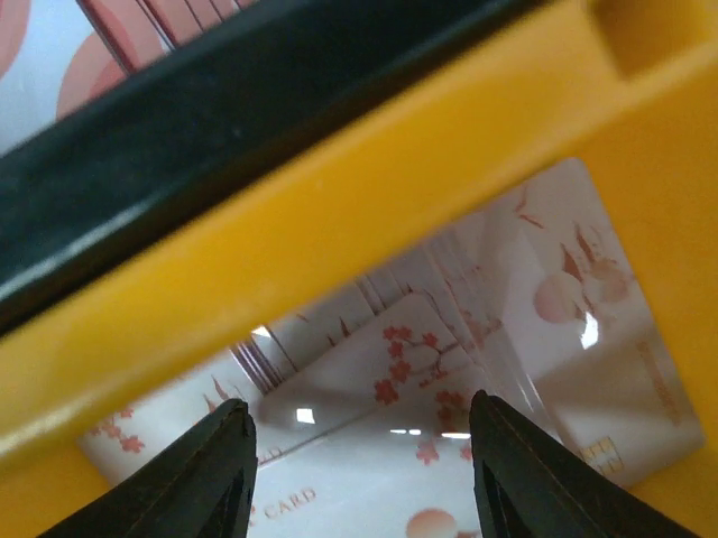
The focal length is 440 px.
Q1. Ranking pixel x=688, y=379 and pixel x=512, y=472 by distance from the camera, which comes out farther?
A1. pixel x=688, y=379

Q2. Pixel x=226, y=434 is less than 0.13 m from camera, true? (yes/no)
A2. yes

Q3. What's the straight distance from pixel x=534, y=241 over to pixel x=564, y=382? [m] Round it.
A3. roughly 0.03 m

